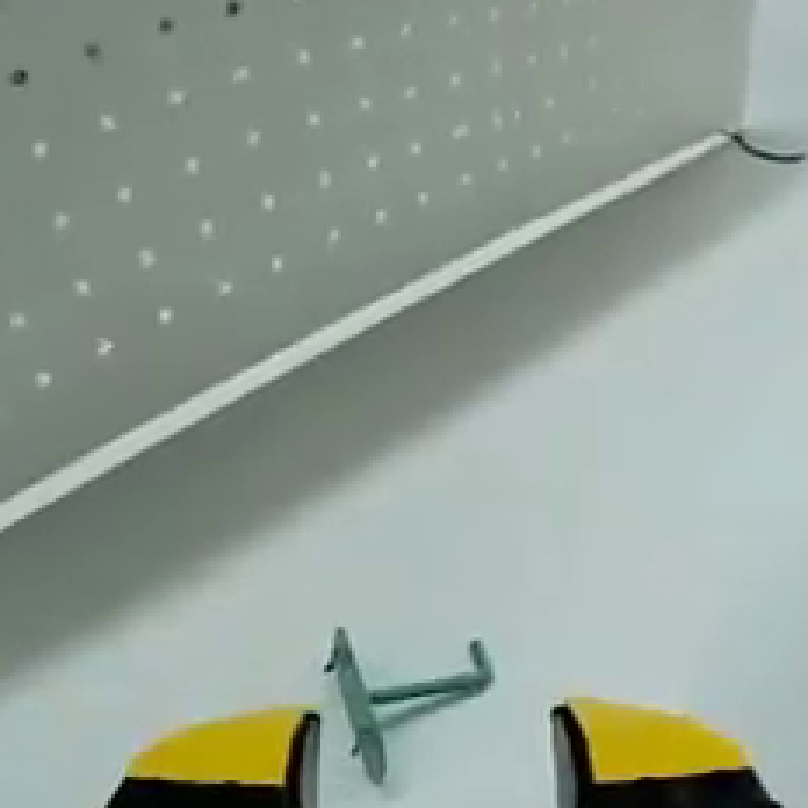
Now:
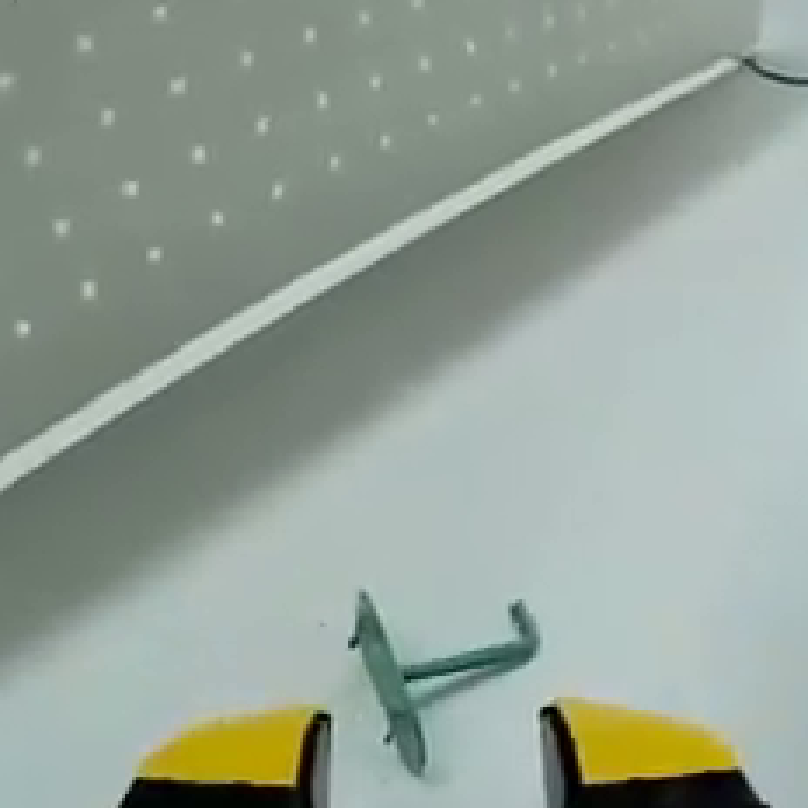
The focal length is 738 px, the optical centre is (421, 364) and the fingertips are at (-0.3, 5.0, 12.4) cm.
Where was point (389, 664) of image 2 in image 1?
[359, 688]
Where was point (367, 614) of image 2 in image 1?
[342, 645]
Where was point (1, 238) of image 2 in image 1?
[25, 295]
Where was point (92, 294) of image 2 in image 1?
[107, 350]
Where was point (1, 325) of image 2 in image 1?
[24, 375]
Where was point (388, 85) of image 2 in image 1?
[384, 164]
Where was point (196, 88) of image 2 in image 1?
[207, 168]
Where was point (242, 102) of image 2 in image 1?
[249, 180]
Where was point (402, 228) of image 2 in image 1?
[393, 297]
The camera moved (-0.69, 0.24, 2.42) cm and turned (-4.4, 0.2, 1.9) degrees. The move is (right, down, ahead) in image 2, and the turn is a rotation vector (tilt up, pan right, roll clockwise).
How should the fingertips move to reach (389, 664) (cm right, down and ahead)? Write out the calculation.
In image 1: (359, 688)
Lens distortion: too large to triangulate
Depth ≈ 15.4 cm
Right of the camera ≈ -0.7 cm
Down from the camera ≈ 6.6 cm
From the fingertips = (right, down, depth) − fingertips = (-0.7, 6.6, 15.4) − (-0.3, 5.0, 12.4) = (-0.4, 1.6, 3.0) cm
Is that point where the fingertips would close? no
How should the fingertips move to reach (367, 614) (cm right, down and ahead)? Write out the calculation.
In image 1: (342, 645)
Lens distortion: too large to triangulate
Depth ≈ 16.4 cm
Right of the camera ≈ -1.3 cm
Down from the camera ≈ 5.8 cm
From the fingertips = (right, down, depth) − fingertips = (-1.3, 5.8, 16.4) − (-0.3, 5.0, 12.4) = (-1.0, 0.8, 4.0) cm
Is that point where the fingertips would close? no
